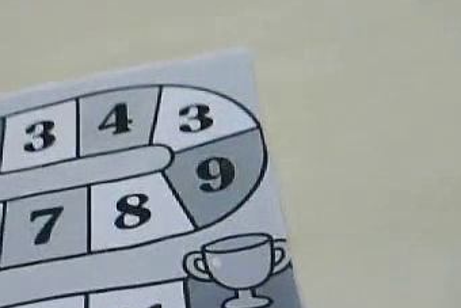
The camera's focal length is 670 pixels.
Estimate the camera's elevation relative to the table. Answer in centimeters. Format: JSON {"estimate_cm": 24.8}
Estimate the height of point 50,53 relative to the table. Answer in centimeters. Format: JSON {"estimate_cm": 0.0}
